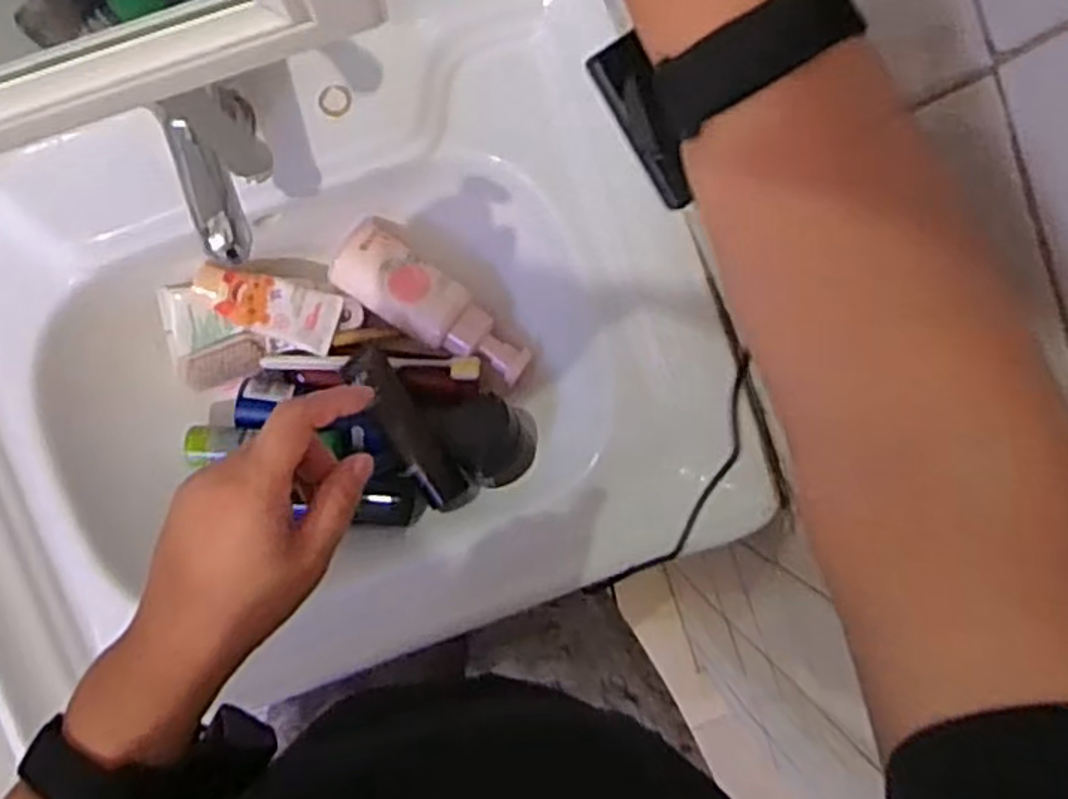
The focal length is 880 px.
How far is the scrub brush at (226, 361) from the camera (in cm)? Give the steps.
Edge pixels: (183, 380), (264, 346)
Actual size across the line of sight ≈ 7.5 cm
Size in pixels = √((264 − 183)² + (380 − 346)²) = 88 px
Distance from the camera = focal length × actual size / size in pixels = 880 × 7.5 / 88 = 75.0 cm
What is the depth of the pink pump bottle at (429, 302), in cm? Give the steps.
Edge pixels: (342, 242), (524, 371)
Actual size across the line of sight ≈ 19.0 cm
Size in pixels = √((524 − 342)² + (371 − 242)²) = 223 px
Distance from the camera = focal length × actual size / size in pixels = 880 × 19.0 / 223 = 75.0 cm
